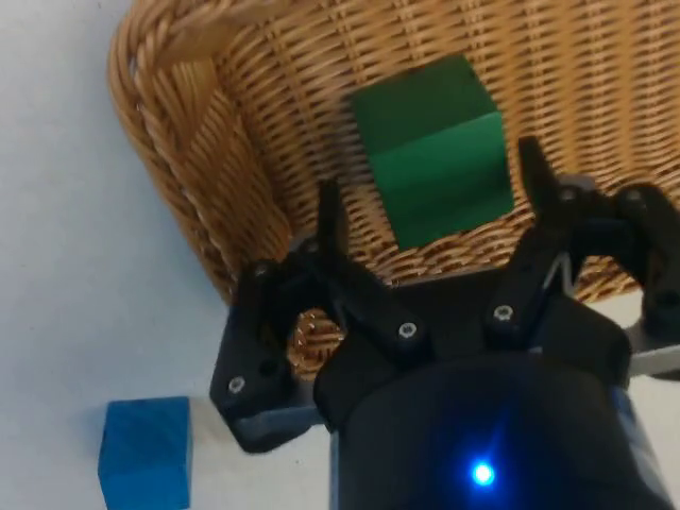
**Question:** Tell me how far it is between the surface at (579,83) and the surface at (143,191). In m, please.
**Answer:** 0.205 m

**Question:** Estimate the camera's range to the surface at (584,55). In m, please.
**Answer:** 0.279 m

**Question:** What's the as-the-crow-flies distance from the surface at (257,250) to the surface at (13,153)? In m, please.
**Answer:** 0.115 m

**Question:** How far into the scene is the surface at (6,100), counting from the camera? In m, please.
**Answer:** 0.270 m

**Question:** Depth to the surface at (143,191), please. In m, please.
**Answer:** 0.307 m

